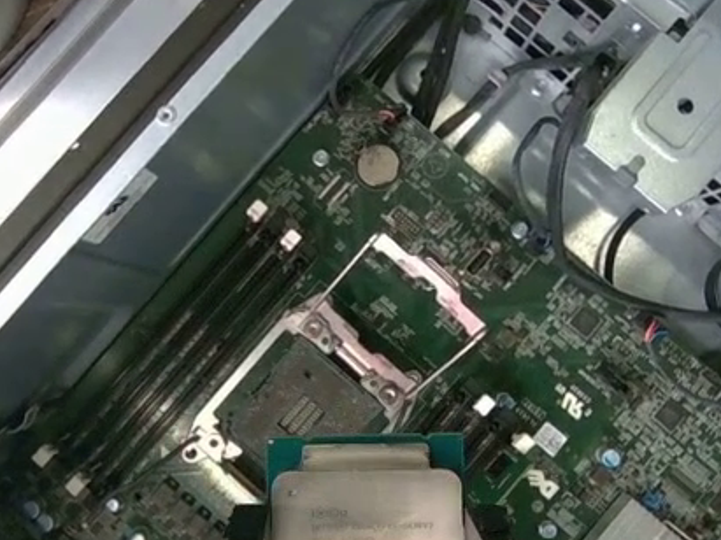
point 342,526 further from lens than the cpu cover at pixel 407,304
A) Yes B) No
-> B)
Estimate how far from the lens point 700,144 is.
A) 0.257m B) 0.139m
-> A)
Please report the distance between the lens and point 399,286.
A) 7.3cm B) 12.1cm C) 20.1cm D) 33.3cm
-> D)
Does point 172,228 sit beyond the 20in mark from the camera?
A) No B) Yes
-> A)
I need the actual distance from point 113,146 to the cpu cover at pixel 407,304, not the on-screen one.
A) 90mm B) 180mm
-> B)
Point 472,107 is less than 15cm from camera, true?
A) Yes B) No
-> B)
